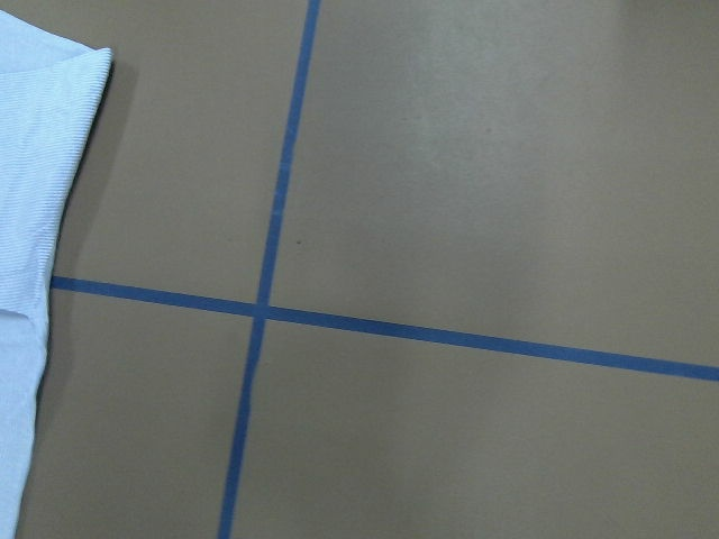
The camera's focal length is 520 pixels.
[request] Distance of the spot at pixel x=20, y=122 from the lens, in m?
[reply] 0.435 meters.
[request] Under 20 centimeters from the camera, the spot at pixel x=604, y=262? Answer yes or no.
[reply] No.
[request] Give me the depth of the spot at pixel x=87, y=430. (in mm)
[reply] 392 millimeters.
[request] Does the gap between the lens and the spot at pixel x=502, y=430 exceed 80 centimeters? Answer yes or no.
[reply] No.
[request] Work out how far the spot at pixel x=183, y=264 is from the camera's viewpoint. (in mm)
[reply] 407 millimeters.
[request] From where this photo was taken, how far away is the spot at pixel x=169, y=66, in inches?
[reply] 17.1 inches.
